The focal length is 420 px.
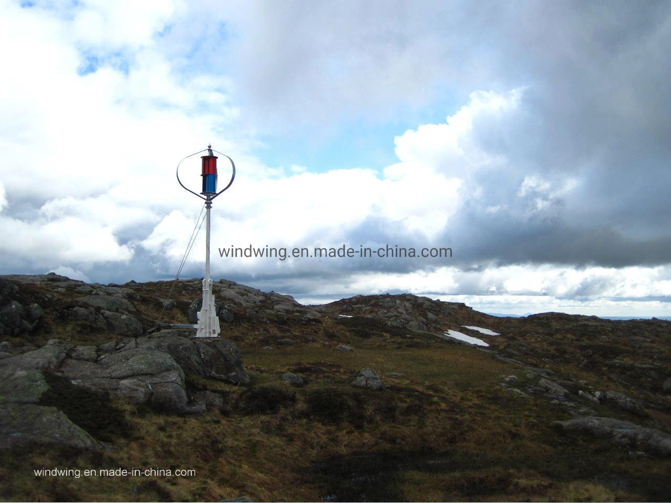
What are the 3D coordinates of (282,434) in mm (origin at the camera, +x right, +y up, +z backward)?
(-3139, -10884, -24781)

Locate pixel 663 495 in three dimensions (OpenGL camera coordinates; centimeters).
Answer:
(1206, -897, -1530)

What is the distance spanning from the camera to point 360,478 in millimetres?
19781

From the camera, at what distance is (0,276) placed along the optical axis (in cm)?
3756

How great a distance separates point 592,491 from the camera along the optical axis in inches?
631

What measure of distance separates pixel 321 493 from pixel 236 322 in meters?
43.0

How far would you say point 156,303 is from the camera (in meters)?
61.6

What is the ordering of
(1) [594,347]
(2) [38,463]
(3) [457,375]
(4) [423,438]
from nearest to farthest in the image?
1. (2) [38,463]
2. (4) [423,438]
3. (3) [457,375]
4. (1) [594,347]

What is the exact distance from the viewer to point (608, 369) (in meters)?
58.2

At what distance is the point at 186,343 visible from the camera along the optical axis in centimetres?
2923

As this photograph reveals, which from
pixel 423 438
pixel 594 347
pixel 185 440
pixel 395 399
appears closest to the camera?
pixel 185 440

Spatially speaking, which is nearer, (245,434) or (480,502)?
(480,502)

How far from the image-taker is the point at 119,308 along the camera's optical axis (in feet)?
158

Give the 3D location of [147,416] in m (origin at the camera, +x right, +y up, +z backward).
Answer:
(-9.54, -8.37, -21.05)

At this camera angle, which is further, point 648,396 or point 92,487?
point 648,396

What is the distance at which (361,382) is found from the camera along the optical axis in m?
32.6

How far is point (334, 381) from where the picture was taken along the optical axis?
3312 cm

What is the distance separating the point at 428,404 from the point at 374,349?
2565 centimetres

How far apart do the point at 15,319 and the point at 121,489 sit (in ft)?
88.2

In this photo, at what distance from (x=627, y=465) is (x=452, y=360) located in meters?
28.2

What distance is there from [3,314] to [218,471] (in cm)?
2648

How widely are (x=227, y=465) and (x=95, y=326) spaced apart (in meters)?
27.8

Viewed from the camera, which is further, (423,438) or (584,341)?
(584,341)
